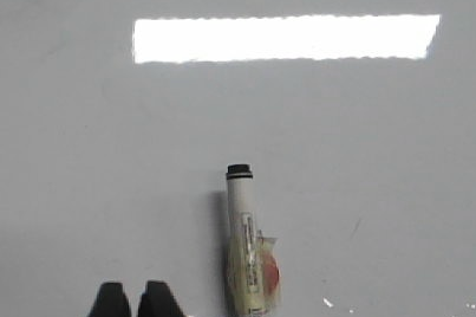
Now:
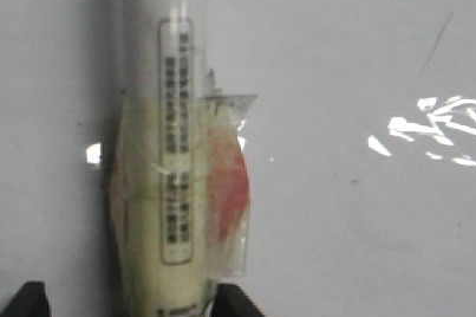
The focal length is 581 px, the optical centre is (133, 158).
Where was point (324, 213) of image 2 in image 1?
[309, 291]
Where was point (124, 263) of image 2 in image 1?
[230, 291]
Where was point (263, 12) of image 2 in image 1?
[282, 212]
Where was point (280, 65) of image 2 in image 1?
[289, 231]
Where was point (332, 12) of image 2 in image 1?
[309, 213]
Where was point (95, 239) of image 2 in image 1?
[217, 292]
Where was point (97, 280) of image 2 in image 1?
[218, 309]
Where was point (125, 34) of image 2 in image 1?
[233, 216]
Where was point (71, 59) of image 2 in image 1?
[211, 225]
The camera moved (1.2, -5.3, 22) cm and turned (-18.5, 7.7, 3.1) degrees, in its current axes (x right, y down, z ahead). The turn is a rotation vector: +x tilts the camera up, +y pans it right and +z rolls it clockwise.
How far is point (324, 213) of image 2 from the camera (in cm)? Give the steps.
In image 1: (309, 291)
Lens distortion: small
Without the rotation = (309, 291) rotated by (18.5, -7.7, -3.1) degrees = (225, 92)
Disparity in y = 92 - 213 = -121 px
Pixels from centre = 92 - 158 = -66 px
Depth = (focal length * move down - pixels from centre * move ahead) / disparity = (581 * (-5.3) - (-66) * 22) / (-121) = (-3079.3 - (-1452)) / (-121) = -1627.3 / (-121) = 13.4 cm
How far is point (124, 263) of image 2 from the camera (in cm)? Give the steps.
In image 1: (230, 291)
Lens distortion: small
Without the rotation = (230, 291) rotated by (18.5, -7.7, -3.1) degrees = (151, 97)
Disparity in y = 97 - 263 = -166 px
Pixels from centre = 97 - 158 = -61 px
Depth = (focal length * move down - pixels from centre * move ahead) / disparity = (581 * (-5.3) - (-61) * 22) / (-166) = (-3079.3 - (-1342)) / (-166) = -1737.3 / (-166) = 10.5 cm
